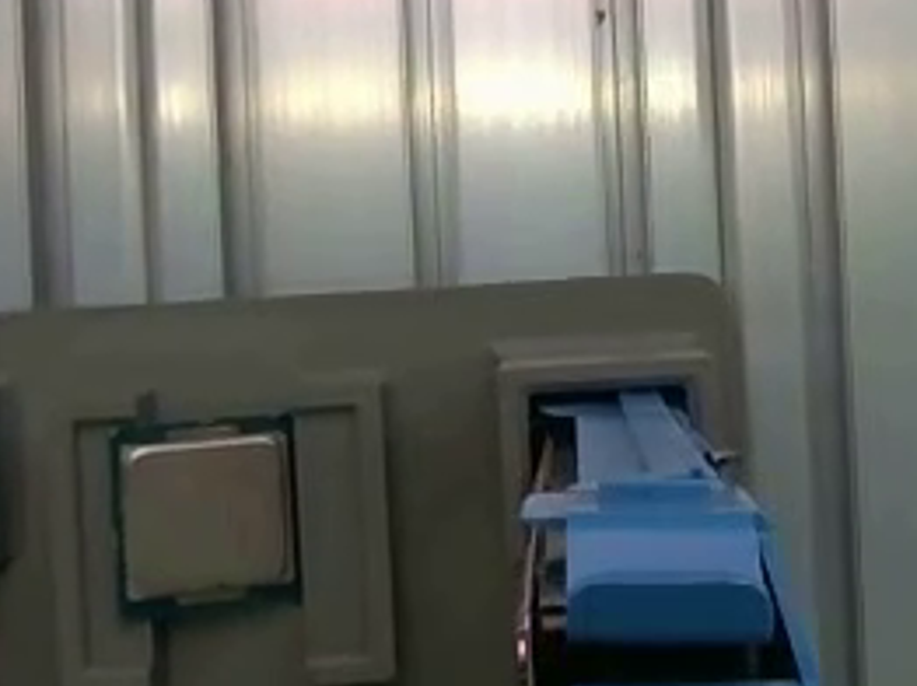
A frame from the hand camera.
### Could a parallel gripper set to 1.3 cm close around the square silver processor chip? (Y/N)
N

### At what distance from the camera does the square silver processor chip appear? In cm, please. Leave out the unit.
27.0

